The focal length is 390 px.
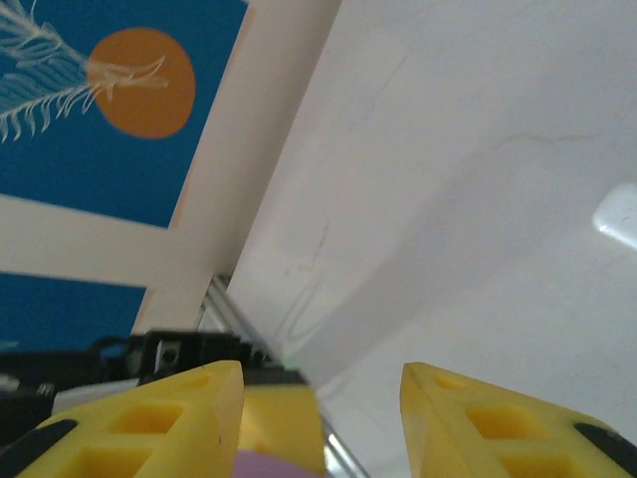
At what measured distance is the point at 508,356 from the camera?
1.191ft

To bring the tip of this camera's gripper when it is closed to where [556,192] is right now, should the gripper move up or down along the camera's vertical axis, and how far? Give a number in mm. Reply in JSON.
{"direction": "up", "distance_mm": 76}

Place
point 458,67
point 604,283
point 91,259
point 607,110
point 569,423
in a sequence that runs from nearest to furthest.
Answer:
1. point 569,423
2. point 604,283
3. point 607,110
4. point 458,67
5. point 91,259

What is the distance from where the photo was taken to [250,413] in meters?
0.13

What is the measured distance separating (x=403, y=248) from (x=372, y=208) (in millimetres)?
78

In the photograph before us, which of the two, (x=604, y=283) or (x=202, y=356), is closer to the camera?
(x=202, y=356)

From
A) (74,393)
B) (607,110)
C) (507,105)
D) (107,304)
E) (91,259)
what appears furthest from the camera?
(107,304)

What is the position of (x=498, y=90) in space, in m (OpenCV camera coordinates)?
(0.197, -0.162, 0.421)

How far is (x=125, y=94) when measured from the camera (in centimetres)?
59.5

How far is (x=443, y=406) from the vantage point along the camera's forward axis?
6.8 cm

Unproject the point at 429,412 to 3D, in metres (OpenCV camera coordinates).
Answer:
(0.021, 0.032, 0.072)

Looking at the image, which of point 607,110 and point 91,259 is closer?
point 607,110

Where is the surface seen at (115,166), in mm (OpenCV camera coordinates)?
(-325, -117, 629)

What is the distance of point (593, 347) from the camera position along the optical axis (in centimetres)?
31.6

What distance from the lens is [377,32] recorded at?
58.4 cm

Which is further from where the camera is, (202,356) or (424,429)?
(202,356)

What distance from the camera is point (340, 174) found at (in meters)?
0.58

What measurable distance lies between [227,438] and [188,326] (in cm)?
81.3

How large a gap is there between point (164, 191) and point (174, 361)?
1.863 ft

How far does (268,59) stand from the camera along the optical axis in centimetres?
69.3

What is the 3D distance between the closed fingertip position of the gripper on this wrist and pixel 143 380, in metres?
0.11

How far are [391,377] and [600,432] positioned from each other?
0.42 m

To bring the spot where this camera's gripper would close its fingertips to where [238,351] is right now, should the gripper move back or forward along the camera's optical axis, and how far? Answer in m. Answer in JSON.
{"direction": "forward", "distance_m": 0.095}

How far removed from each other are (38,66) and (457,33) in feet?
1.81

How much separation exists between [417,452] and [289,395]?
0.07 metres

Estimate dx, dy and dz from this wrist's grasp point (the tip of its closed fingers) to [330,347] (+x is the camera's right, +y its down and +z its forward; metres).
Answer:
(0.018, 0.114, 0.441)

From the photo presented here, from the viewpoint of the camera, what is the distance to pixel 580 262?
334 mm
